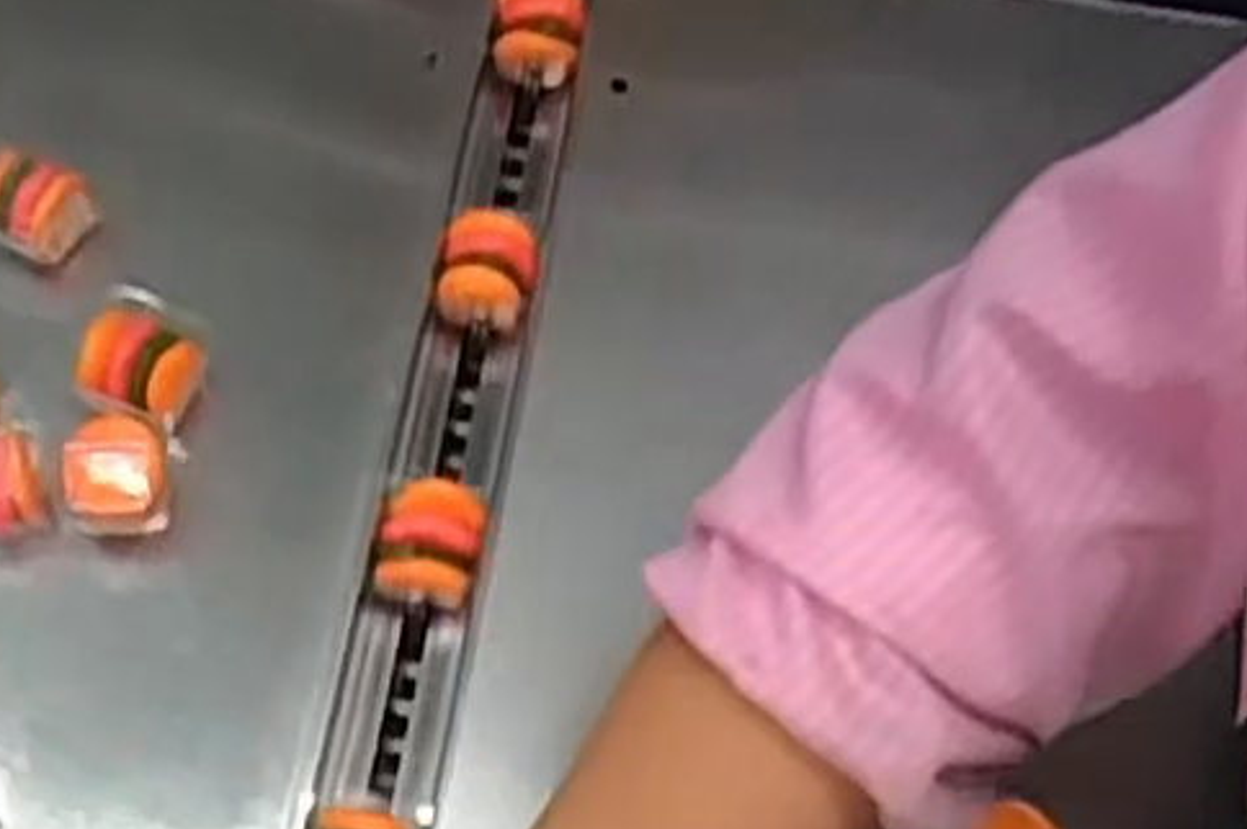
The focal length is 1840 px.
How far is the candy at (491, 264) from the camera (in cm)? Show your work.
Edge pixels: (487, 206), (487, 336)
Actual span ~ 4.3 cm
Span in the image = 336 - 206 = 130 px
Depth = focal length * actual span / span in the image = 1840 * 4.3 / 130 = 60.9 cm
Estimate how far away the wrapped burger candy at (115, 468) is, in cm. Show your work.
Edge pixels: (115, 411), (115, 541)
Actual span ~ 3.9 cm
Span in the image = 541 - 411 = 130 px
Depth = focal length * actual span / span in the image = 1840 * 3.9 / 130 = 55.2 cm
